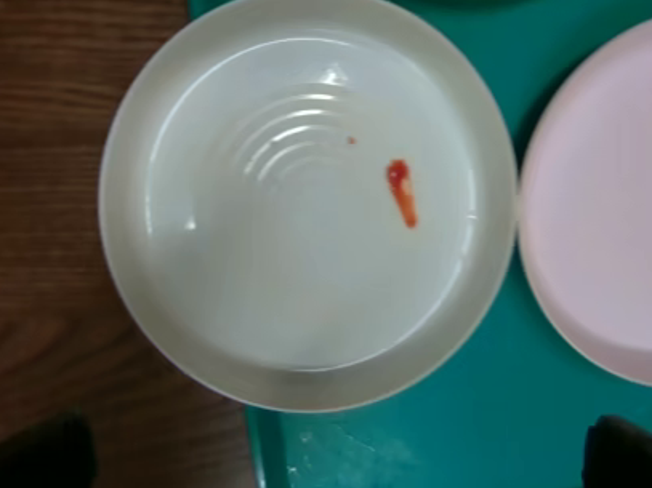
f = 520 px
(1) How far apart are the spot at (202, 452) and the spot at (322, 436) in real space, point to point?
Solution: 0.062 m
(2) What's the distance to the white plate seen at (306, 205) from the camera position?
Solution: 0.247 m
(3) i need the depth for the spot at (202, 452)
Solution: 0.267 m
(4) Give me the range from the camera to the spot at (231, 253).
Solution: 0.244 m
